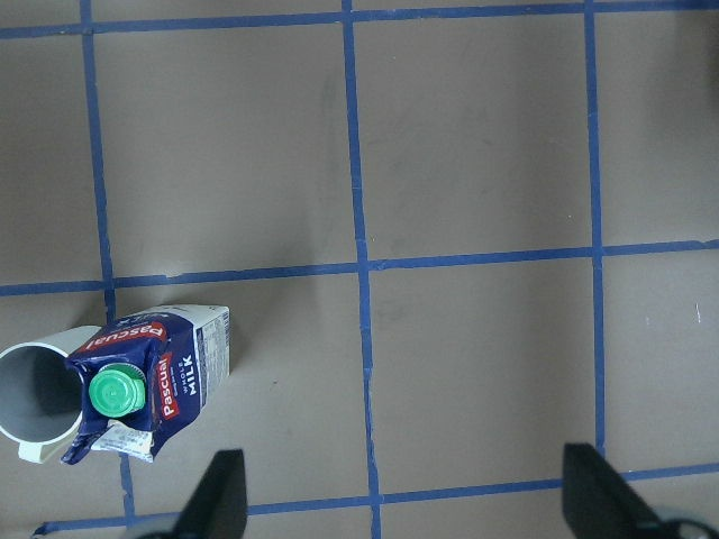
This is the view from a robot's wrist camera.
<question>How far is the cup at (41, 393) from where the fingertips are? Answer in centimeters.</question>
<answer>43.1 centimeters</answer>
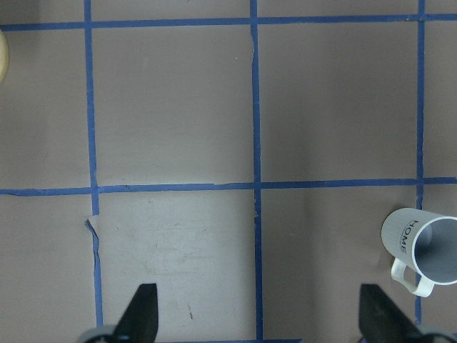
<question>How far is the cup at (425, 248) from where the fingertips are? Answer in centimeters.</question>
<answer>42.5 centimeters</answer>
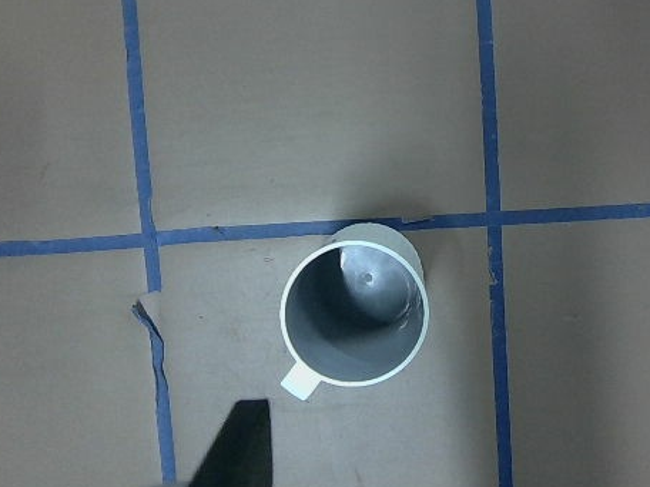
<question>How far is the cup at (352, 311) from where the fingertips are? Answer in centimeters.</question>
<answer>30.9 centimeters</answer>
